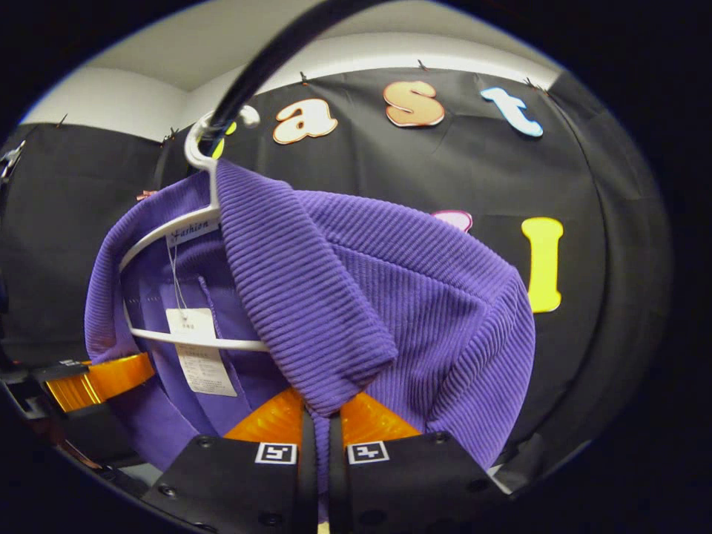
Q1. Distance of pixel (369, 136) from the lens? Give it in centimetres.
A1. 58.3 centimetres

Q2. Estimate the distance that separates pixel (169, 296) and pixel (299, 233). Give it in centimetres.
A2. 12.6 centimetres

Q3. Which has the larger distance to the camera, pixel (138, 216) or pixel (508, 185)?
A3. pixel (508, 185)

Q4. Measure pixel (508, 185) to pixel (369, 136), straight line. Give it in centimetres.
A4. 41.4 centimetres

